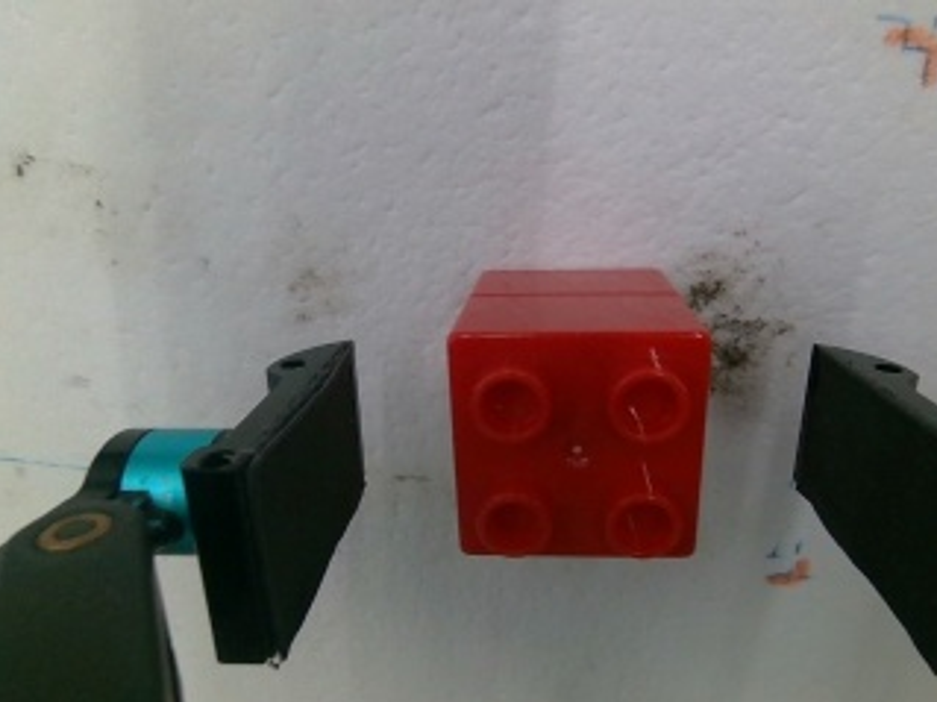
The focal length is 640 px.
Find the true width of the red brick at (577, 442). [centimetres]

3.0

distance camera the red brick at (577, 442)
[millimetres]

76

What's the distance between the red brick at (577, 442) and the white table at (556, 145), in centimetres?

5.2

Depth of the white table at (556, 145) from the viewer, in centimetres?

10.4

